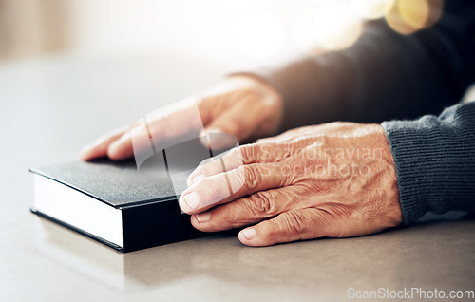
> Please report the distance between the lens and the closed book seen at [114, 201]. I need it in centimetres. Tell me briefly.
The closed book seen at [114, 201] is at a depth of 63.3 centimetres.
